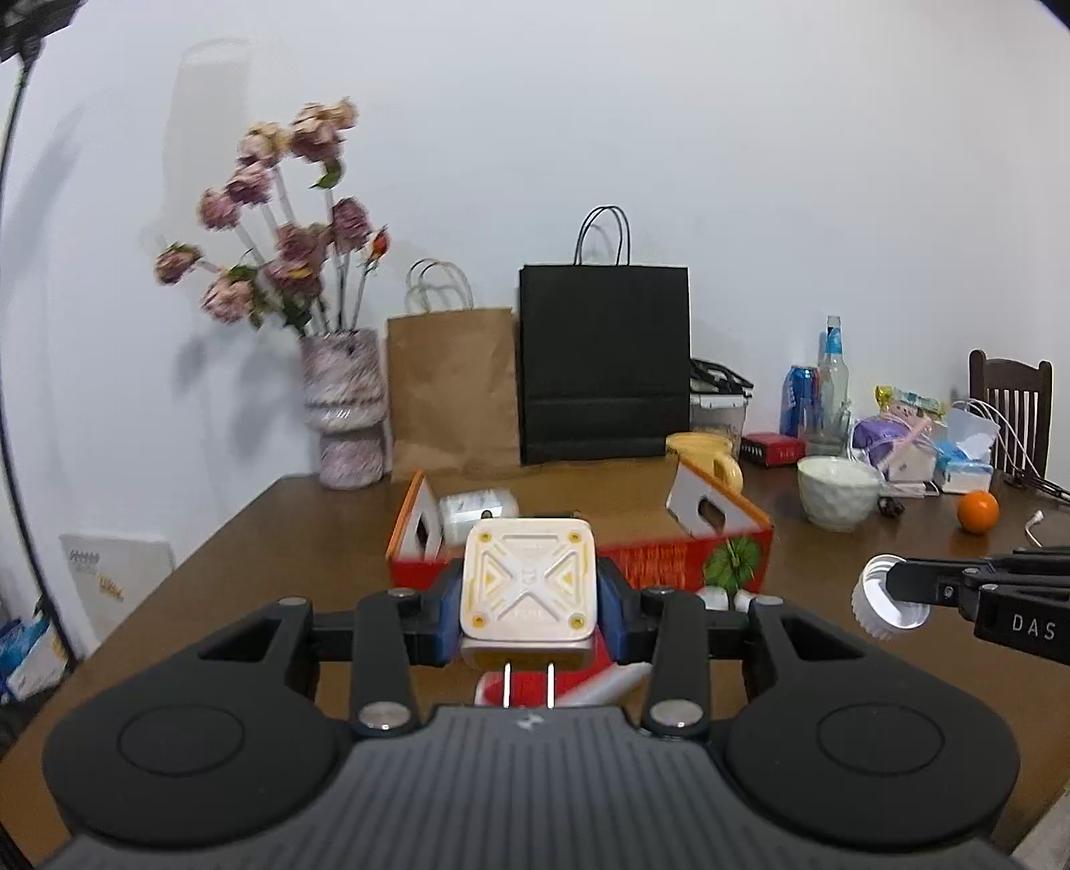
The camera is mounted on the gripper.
Estimate the distance between the camera and the cream square charger plug.
Options: 0.07 metres | 0.13 metres

0.13 metres

Compare the depth of the white ribbed lid and the open red cardboard box. Which is farther?
Options: the white ribbed lid | the open red cardboard box

the open red cardboard box

Does a 0.02 metres opening suffice to grasp the cream square charger plug across its width?
Options: Yes | No

No

